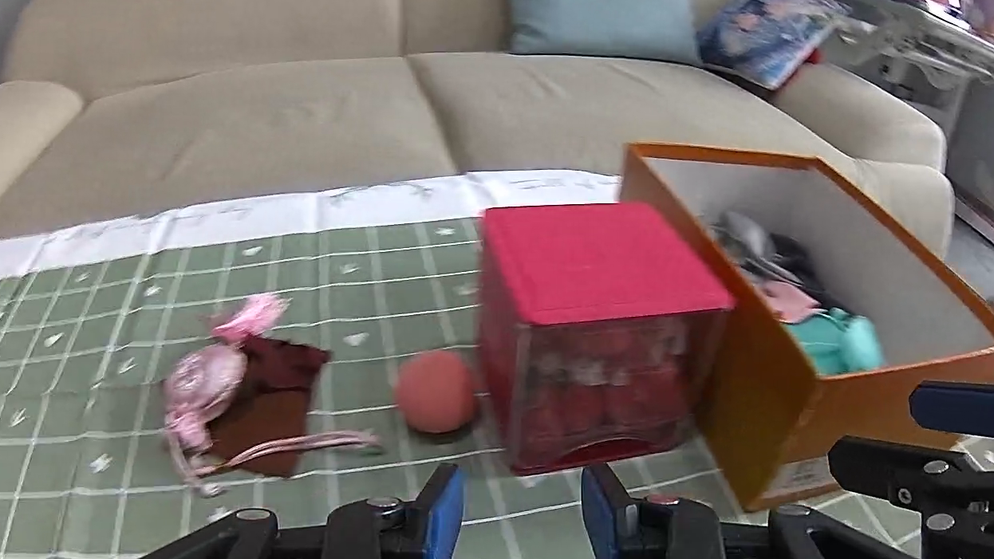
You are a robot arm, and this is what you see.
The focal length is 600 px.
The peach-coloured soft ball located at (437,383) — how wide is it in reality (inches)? 1.9
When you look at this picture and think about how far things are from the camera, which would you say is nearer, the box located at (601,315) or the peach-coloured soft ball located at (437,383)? box
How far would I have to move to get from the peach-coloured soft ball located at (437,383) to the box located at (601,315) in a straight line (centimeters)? 11.3
